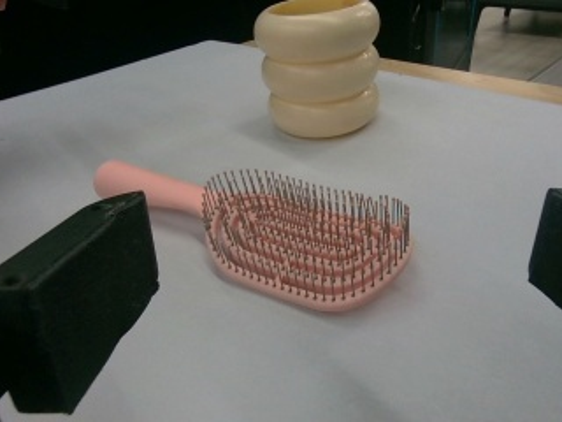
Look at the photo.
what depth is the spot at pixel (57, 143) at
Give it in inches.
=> 16.0 inches from the camera.
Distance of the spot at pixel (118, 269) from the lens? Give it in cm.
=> It's about 7.8 centimetres away.
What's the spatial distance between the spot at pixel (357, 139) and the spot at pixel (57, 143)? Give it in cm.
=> It comes to 30.2 centimetres.
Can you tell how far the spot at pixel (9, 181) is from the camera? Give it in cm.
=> Maybe 35.1 centimetres.
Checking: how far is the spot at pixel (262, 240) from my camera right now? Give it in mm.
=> Roughly 215 millimetres.
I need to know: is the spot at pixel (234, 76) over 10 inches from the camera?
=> yes
